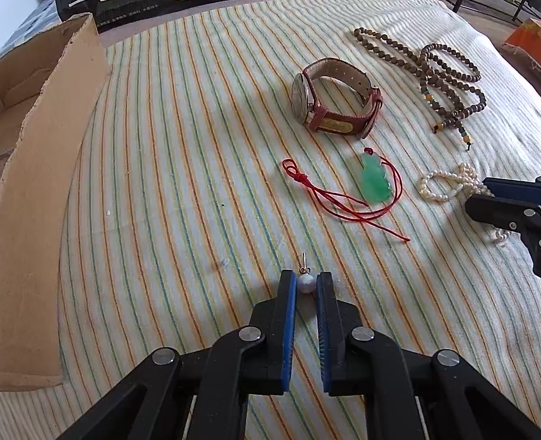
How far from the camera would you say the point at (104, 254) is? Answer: Approximately 12.9 centimetres
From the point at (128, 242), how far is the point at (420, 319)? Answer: Approximately 15.3 centimetres
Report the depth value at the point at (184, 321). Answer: Approximately 11.8 centimetres
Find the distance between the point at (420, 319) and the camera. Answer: Approximately 11.8 centimetres
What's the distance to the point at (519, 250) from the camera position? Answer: Approximately 13.1 centimetres
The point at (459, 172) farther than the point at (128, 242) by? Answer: Approximately 2.3 centimetres
